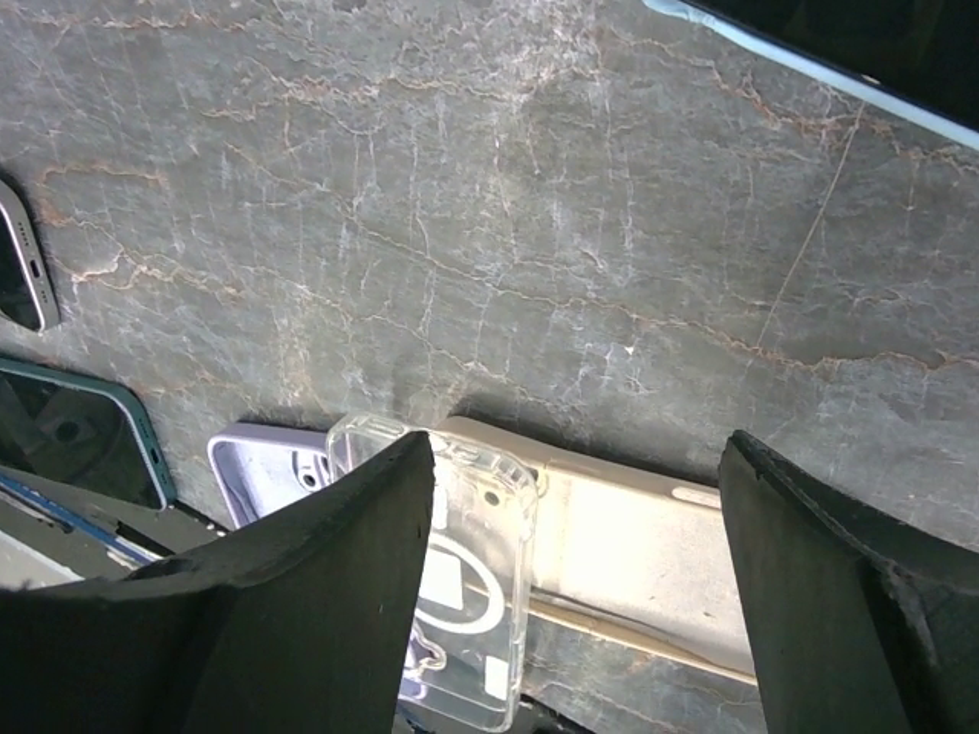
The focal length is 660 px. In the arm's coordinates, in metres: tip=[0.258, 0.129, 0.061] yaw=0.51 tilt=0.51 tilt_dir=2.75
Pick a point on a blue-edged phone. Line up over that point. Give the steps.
Blue-edged phone: pixel (45, 421)
Going straight down, the gripper lands at: (640, 342)
Gap right in the image ≈ -0.294 m
Gap up in the image ≈ -0.090 m
Image right, in the arm's axes = (cos(yaw), sin(yaw)) = (cos(0.51), sin(0.51)) = (0.873, 0.488)
Image up, in the arm's axes = (-sin(yaw), cos(yaw)) = (-0.488, 0.873)
Move = gap right × image right + gap up × image up = -0.294 × (0.873, 0.488) + (-0.090) × (-0.488, 0.873) = (-0.213, -0.222) m
Goal = tip + move = (0.258, 0.129) + (-0.213, -0.222) = (0.045, -0.093) m
Length of the move = √((-0.213)² + (-0.222)²) = 0.308 m
Lined up to begin with (within 0.02 m)? 0.308 ≥ 0.02, so no
